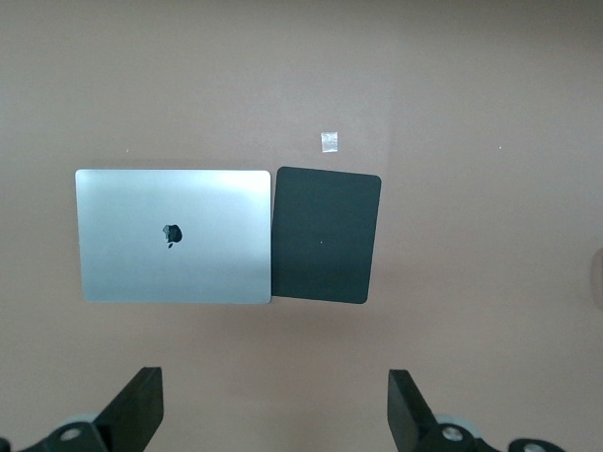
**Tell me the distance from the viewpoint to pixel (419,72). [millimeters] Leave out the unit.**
581

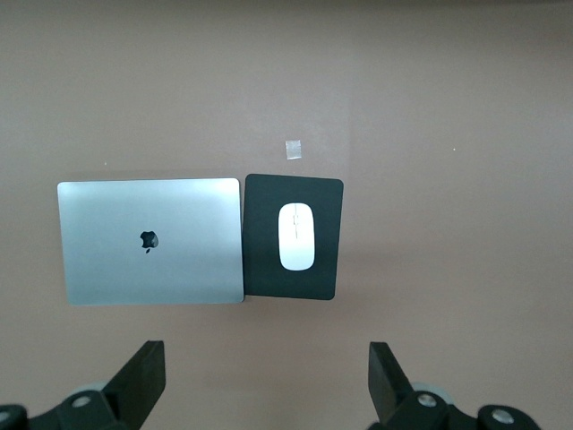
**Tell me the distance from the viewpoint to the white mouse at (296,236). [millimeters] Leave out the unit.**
585

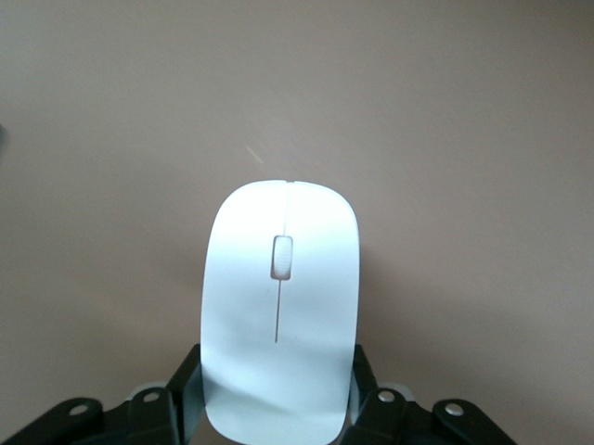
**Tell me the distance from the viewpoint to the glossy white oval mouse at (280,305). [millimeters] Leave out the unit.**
132

